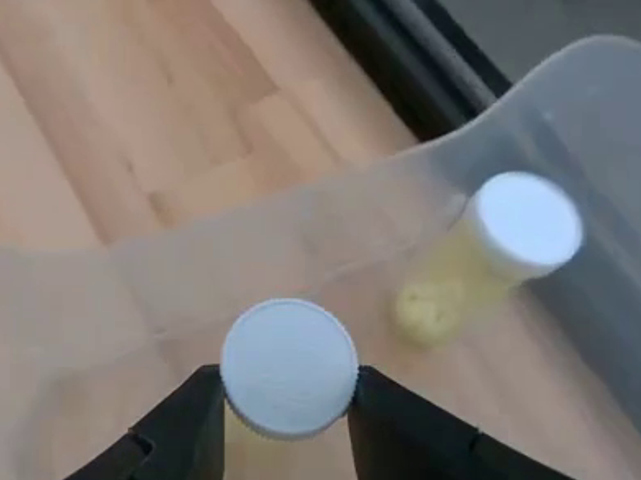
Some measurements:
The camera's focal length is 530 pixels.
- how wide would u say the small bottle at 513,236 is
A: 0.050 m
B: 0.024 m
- B
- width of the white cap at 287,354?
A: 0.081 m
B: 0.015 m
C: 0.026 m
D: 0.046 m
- C
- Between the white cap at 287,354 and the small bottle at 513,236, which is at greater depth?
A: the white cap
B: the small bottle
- B
